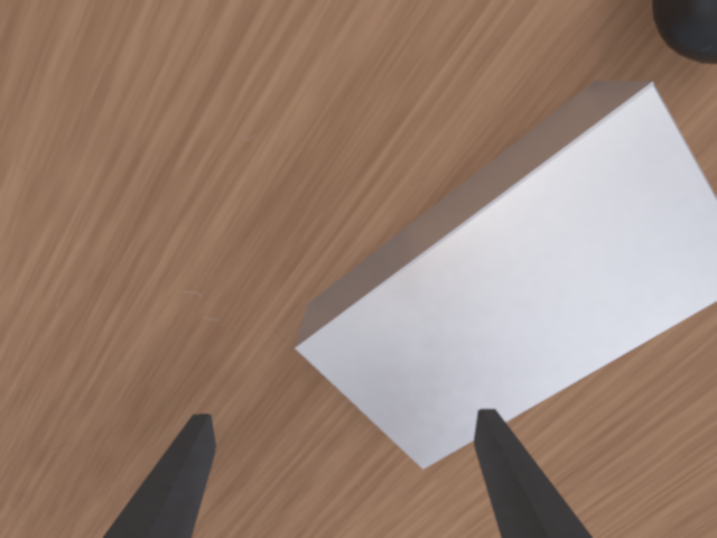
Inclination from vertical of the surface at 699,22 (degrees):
27 degrees
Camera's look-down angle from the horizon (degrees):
66 degrees
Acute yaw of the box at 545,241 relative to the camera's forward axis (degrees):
46 degrees
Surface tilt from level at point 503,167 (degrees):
90 degrees
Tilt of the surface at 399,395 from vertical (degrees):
90 degrees
